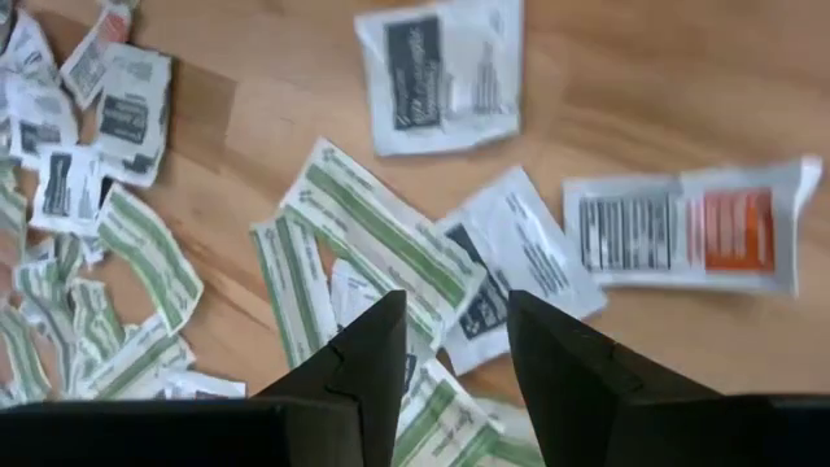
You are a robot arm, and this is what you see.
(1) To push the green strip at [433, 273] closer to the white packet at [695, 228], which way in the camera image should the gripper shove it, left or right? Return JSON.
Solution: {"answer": "right"}
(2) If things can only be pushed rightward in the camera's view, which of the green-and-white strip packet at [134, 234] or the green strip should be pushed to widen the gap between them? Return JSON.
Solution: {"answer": "the green strip"}
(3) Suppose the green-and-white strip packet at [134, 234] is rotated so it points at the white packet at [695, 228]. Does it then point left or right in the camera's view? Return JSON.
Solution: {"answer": "right"}
